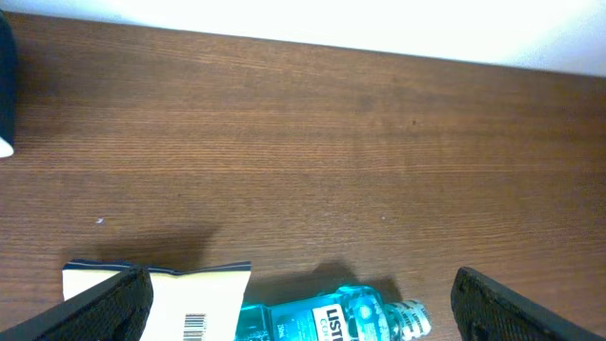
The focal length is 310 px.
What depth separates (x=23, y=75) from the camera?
26.6 centimetres

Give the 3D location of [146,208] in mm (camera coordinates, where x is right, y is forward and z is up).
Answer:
(-136, 266, -33)

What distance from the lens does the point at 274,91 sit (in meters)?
0.323

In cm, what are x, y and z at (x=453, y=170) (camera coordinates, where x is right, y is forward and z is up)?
(17.3, 35.6, -0.1)

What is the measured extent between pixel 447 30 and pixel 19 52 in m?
0.424

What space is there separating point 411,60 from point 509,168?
179 mm

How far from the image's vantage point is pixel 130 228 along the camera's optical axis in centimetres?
25.9

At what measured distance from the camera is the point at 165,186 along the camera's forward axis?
27.4cm

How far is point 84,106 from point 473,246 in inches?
16.26

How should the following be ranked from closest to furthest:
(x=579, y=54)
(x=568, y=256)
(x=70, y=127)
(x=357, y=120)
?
(x=70, y=127), (x=357, y=120), (x=568, y=256), (x=579, y=54)

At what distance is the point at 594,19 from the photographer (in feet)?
1.124

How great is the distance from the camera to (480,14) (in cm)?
32.3

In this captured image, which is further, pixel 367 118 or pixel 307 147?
pixel 367 118

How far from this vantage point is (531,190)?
380 millimetres

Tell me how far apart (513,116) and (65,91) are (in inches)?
19.81

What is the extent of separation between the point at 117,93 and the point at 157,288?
18.2 cm

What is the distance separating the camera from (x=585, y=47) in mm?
394

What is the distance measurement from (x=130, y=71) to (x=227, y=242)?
186 millimetres

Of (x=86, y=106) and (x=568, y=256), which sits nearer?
(x=86, y=106)

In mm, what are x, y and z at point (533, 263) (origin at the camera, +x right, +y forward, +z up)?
(264, 354, -107)

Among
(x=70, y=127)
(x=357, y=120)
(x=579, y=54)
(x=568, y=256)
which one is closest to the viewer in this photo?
(x=70, y=127)

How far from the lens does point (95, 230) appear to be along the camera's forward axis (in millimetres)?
252

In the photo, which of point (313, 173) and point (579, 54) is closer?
point (313, 173)
